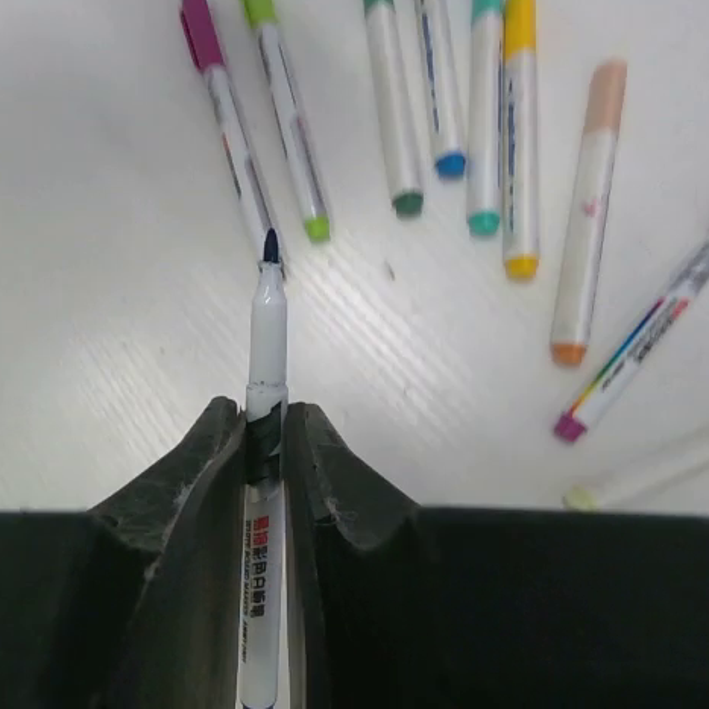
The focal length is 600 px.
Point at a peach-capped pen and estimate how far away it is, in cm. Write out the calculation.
Pixel: (606, 94)
Edge pixels: (566, 365), (609, 60)
Size in pixels = √((609 - 566)² + (365 - 60)²) = 308 px
Real size ≈ 12.4 cm
Distance = focal length × real size / size in pixels = 600 × 12.4 / 308 = 24.2 cm
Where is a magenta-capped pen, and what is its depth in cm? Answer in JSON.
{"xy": [195, 11], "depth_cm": 26.7}
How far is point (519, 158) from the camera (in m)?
0.234
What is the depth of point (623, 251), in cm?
23.2
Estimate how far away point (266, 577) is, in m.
0.149
